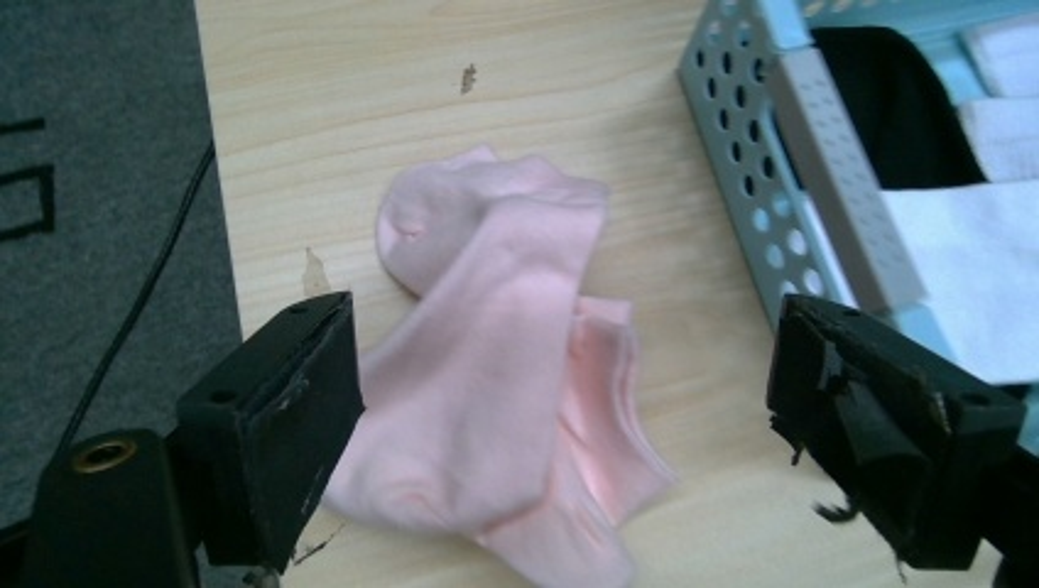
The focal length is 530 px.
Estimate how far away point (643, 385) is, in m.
0.210
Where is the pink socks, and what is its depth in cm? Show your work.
Position in the image: (510, 368)
Edges: (488, 549), (557, 171)
Apparent size = √((557 - 488)² + (549 - 171)²) = 384 px
Physical size ≈ 15.0 cm
Distance from the camera = focal length · physical size / apparent size = 530 · 15.0 / 384 = 20.7 cm
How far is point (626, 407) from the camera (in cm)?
20.3
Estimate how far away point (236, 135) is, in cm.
22.4
